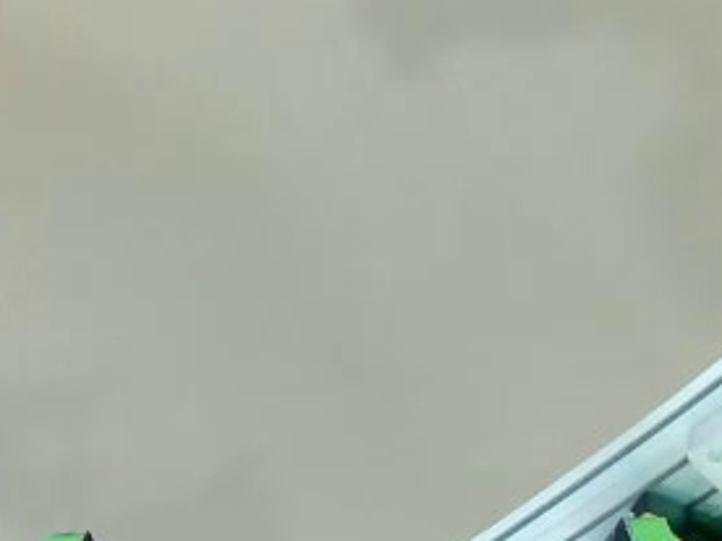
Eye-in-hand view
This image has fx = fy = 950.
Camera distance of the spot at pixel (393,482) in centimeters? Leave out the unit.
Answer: 39.0
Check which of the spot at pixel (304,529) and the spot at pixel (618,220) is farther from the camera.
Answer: spot at pixel (304,529)
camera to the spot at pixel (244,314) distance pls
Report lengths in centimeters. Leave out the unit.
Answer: 36.3
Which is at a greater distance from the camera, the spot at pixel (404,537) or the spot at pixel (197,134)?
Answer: spot at pixel (404,537)
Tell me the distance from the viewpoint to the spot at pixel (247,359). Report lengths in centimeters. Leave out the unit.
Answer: 37.2
